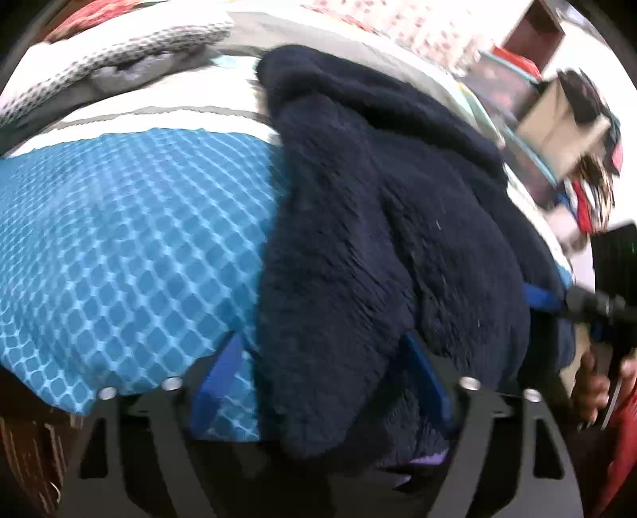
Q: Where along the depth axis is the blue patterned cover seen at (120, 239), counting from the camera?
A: About 10.0 cm.
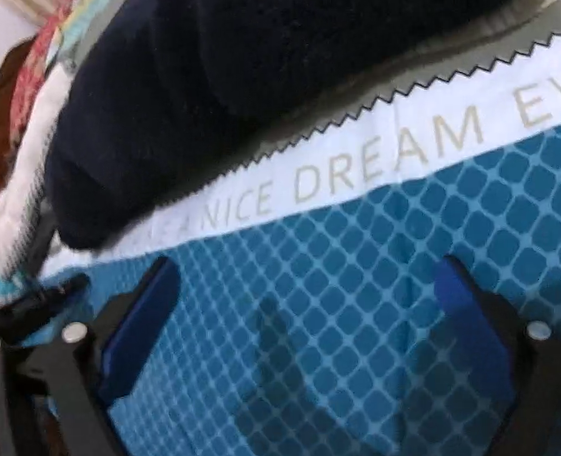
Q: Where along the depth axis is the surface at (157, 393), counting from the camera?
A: About 20.4 cm.
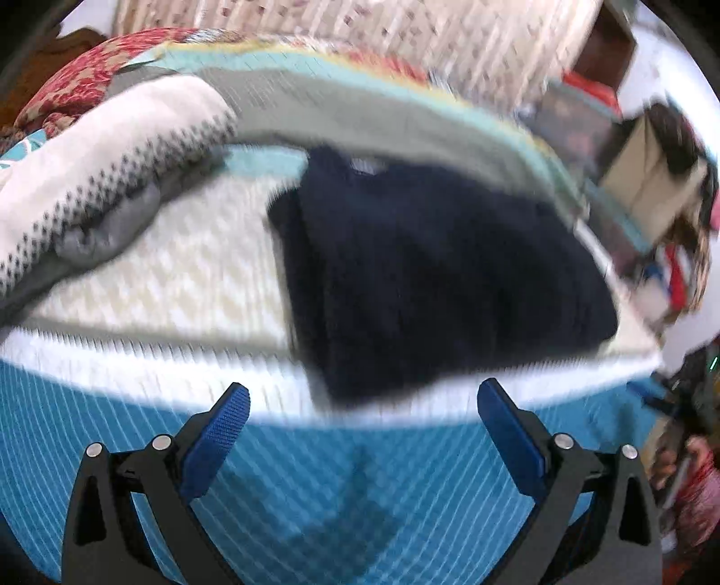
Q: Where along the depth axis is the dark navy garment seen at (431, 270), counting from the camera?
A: About 20.4 cm.
